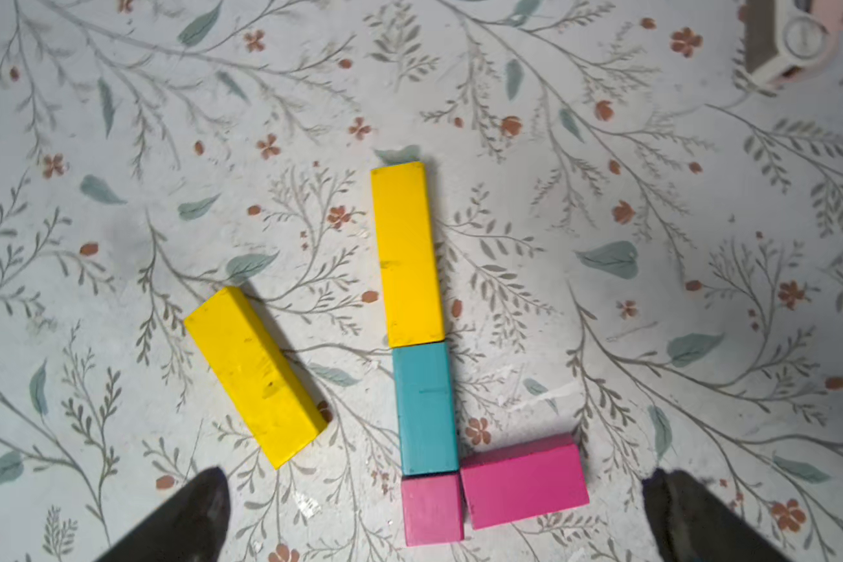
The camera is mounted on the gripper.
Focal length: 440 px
What is the separation between the fingertips and the small sharpener at x=792, y=19 (cm)?
26.9 centimetres
